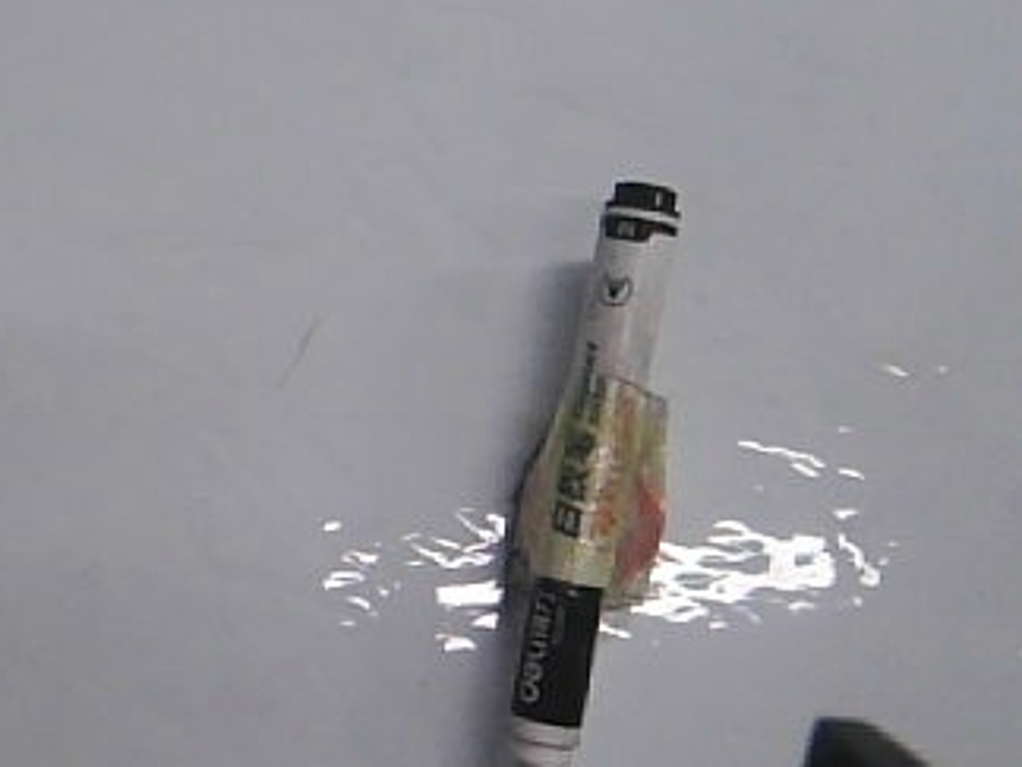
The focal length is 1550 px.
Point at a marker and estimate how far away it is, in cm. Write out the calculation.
Location: (578, 503)
Endpoints: (522, 515), (624, 533)
Apparent size = √((624 − 522)² + (533 − 515)²) = 104 px
Real size ≈ 2.0 cm
Depth = focal length × real size / apparent size = 1550 × 2.0 / 104 = 29.8 cm
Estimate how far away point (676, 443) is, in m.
0.329
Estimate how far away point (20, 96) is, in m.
0.328
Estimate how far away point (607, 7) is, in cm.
33.5
